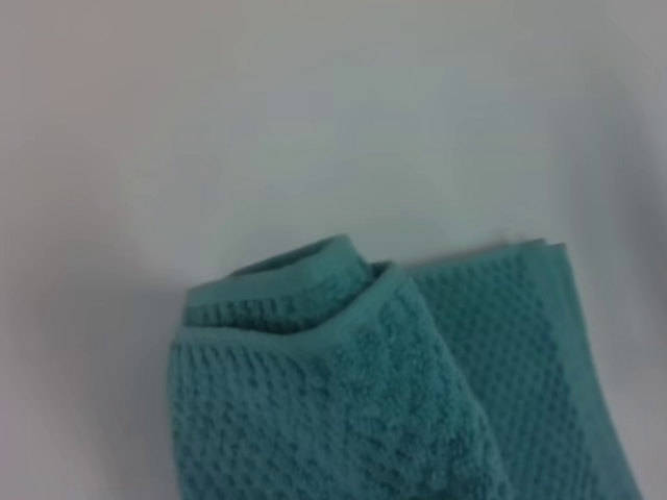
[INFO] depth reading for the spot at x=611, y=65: 13.0 inches
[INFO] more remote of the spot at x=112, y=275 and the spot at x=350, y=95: the spot at x=350, y=95
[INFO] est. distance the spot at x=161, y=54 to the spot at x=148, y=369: 5.0 inches
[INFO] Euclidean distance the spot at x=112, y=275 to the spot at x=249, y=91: 3.8 inches
